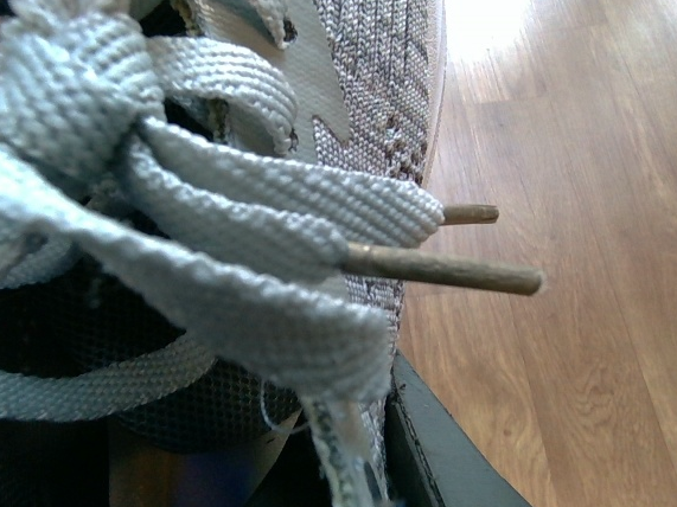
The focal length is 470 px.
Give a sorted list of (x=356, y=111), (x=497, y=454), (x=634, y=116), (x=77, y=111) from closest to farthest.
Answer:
1. (x=77, y=111)
2. (x=356, y=111)
3. (x=497, y=454)
4. (x=634, y=116)

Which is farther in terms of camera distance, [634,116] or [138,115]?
[634,116]

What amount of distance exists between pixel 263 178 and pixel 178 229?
13mm

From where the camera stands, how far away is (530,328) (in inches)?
21.34

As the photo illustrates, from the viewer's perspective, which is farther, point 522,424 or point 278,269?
point 522,424

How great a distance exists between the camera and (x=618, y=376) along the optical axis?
52.0cm

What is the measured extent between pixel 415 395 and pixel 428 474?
16mm

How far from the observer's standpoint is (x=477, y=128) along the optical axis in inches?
25.08

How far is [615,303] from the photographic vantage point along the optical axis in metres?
0.548

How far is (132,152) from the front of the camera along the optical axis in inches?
2.46

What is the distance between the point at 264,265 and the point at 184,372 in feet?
0.085

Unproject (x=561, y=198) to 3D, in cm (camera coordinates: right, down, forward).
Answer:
(27.9, -6.9, 59.4)

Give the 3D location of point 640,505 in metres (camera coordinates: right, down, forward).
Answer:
(0.305, 0.254, 0.475)

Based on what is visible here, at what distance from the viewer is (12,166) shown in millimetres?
57

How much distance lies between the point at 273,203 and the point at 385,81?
0.046 m

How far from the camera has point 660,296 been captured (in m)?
0.548

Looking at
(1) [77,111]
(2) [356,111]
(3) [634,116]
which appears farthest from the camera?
(3) [634,116]

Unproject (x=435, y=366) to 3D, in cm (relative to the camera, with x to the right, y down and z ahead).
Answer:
(10.9, 12.7, 53.1)

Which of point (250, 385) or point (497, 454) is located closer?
point (250, 385)

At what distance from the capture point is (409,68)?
0.326 feet

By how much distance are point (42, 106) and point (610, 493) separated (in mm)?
589

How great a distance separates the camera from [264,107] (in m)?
0.069

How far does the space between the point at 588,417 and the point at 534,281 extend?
535mm
